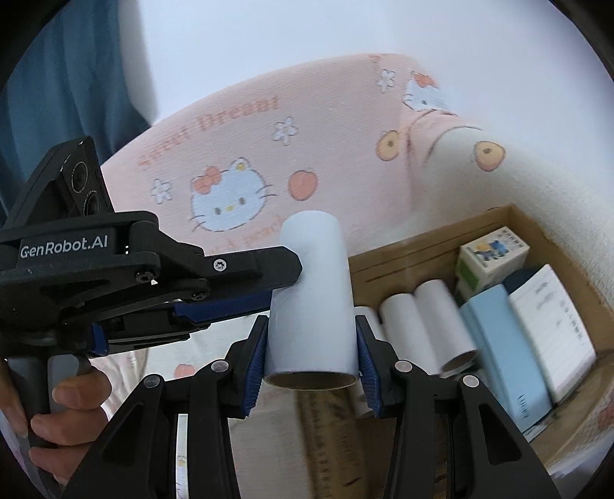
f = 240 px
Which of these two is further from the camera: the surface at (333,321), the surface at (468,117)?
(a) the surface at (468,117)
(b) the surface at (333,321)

a

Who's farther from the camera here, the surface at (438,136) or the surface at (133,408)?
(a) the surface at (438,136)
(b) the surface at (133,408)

a

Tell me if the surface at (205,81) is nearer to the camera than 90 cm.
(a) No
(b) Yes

b

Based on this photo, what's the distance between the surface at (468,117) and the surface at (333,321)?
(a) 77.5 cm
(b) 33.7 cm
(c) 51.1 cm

c

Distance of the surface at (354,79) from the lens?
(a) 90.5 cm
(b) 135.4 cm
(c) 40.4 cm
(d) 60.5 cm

c

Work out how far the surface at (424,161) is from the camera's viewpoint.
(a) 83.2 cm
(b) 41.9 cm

b

